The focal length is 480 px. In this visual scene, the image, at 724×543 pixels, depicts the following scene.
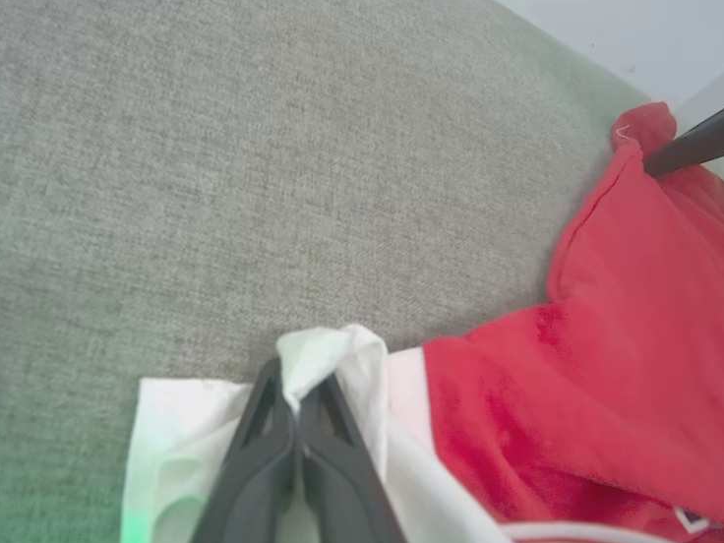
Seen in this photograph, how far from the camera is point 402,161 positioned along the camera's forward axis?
16.5 cm

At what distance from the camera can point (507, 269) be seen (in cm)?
16.6

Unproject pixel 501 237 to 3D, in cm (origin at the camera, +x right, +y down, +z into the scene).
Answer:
(4.7, -1.1, 17.2)

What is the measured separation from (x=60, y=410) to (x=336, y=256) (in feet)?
0.249

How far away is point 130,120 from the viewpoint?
12.0 cm

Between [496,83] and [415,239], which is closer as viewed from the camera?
[415,239]

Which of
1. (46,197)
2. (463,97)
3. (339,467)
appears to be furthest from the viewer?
(463,97)

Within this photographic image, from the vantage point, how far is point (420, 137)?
0.582 ft

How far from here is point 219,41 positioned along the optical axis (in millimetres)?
152

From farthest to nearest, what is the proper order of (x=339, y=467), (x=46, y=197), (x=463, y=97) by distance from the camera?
(x=463, y=97), (x=46, y=197), (x=339, y=467)

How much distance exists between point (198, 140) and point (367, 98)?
6.9 centimetres

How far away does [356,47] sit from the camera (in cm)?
18.8

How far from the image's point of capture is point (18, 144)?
102mm

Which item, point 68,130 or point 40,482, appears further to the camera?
point 68,130

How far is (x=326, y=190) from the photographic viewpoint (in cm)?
14.1

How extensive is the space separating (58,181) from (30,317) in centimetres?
3.3

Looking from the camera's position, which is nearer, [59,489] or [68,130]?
[59,489]

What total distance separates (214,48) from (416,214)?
79mm

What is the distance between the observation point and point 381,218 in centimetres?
14.7

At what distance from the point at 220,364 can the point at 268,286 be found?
23mm

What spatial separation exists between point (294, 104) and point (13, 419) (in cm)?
11.6

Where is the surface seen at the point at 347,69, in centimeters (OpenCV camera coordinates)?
(-0.5, -7.0, 17.7)

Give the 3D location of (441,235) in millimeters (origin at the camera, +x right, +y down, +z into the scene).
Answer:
(24, -11, 156)
